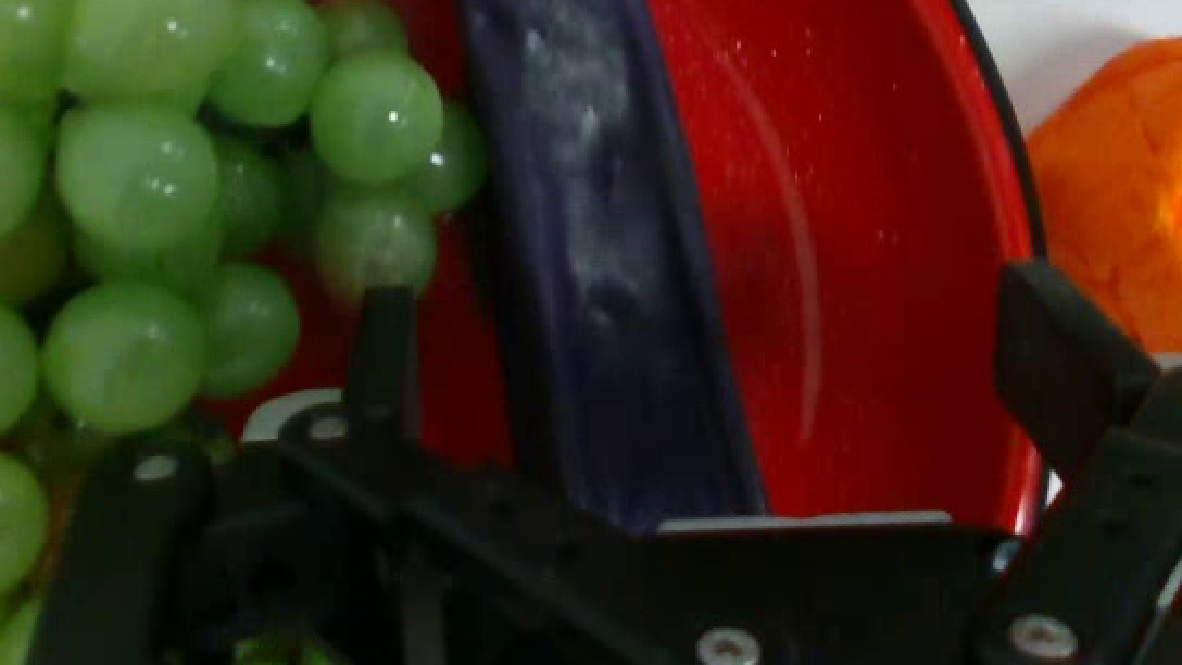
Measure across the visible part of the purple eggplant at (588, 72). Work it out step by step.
True size ≈ 3.2 cm
Opposite edges: (471, 98), (664, 56)
Apparent size = √((664 - 471)² + (98 - 56)²) = 198 px
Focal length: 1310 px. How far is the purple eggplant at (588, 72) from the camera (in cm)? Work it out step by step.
Depth = focal length × true size / apparent size = 1310 × 3.2 / 198 = 21.2 cm
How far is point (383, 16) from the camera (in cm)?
22.0
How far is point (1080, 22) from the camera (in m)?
0.25
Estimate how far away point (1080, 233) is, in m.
0.22
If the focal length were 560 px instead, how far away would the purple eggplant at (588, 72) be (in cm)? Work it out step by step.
Depth = focal length × true size / apparent size = 560 × 3.2 / 198 = 9.1 cm
